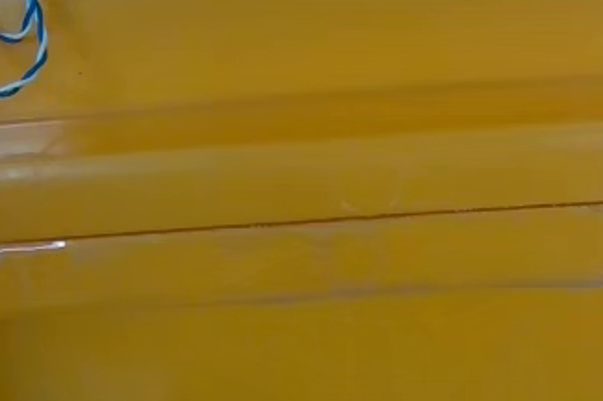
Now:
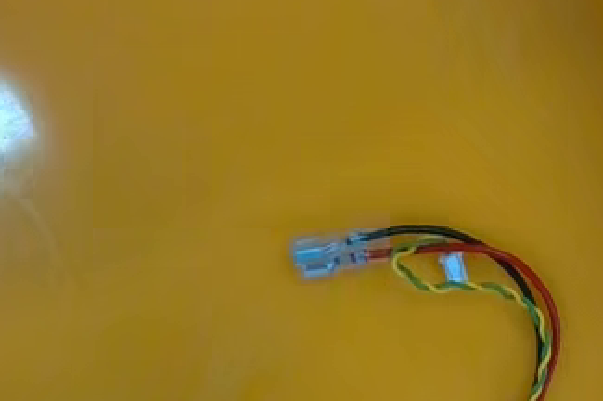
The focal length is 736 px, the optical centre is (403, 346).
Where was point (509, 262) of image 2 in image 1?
out of view
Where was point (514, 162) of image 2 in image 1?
out of view
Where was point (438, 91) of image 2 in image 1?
out of view
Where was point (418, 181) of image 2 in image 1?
out of view
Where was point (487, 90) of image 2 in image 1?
out of view
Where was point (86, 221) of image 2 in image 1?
out of view
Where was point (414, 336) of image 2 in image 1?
out of view
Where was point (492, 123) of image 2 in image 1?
out of view
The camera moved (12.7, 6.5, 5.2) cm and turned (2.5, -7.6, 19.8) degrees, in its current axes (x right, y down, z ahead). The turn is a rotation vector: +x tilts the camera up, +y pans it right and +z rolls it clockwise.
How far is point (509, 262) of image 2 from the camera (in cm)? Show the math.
In image 1: out of view, so can't triangulate
Depth by eye ≈ 17.7 cm
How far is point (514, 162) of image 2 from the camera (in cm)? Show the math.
In image 1: out of view, so can't triangulate
Depth by eye ≈ 16.9 cm
